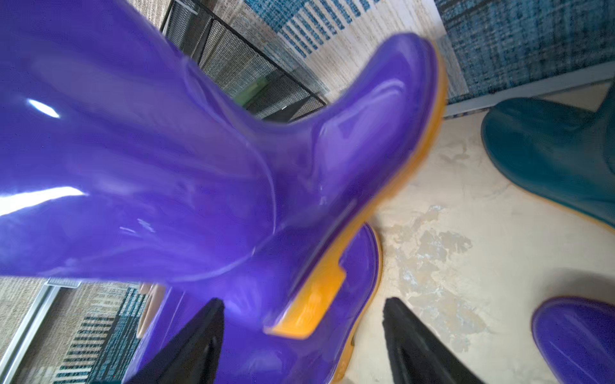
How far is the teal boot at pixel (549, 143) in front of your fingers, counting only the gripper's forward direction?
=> 13.9 cm
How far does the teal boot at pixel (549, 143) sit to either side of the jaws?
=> 23.0 cm right
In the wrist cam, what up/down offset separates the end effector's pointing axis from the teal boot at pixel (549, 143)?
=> 3.4 cm up
